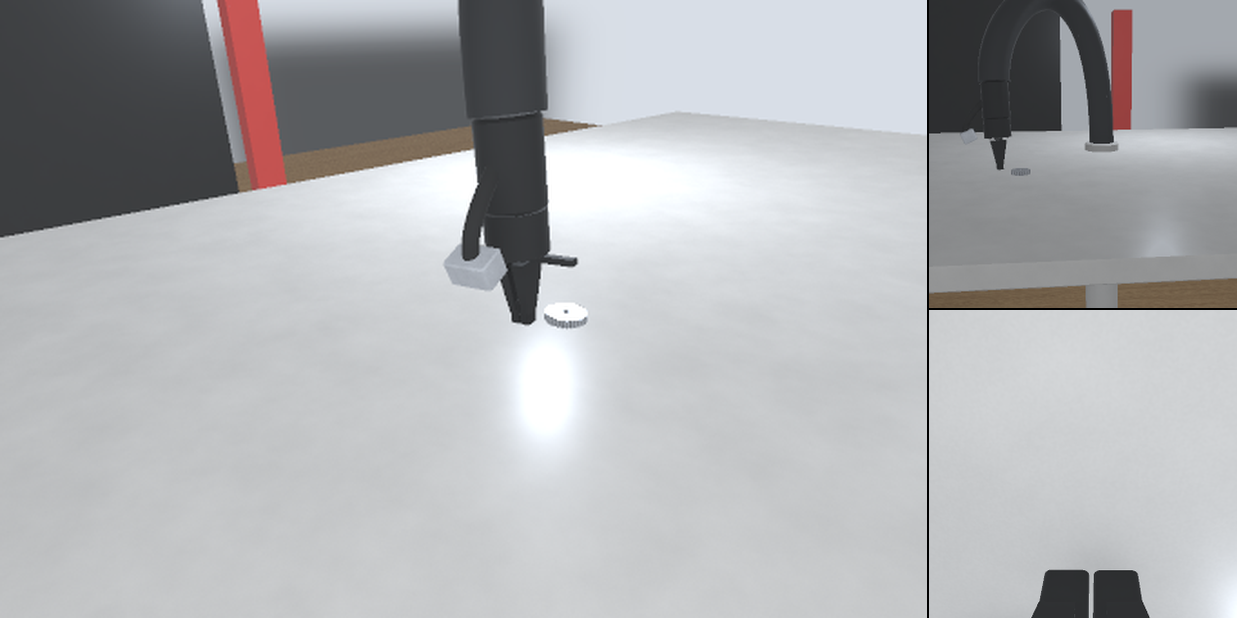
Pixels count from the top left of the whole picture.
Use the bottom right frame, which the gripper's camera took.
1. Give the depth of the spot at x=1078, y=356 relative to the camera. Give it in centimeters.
6.3 cm
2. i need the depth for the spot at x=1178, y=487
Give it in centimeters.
7.1 cm
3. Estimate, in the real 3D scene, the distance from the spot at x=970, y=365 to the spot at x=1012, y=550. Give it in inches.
1.6 in
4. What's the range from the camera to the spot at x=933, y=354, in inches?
2.6 in
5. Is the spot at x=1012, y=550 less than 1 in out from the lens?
no
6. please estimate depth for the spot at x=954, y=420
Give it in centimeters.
7.1 cm
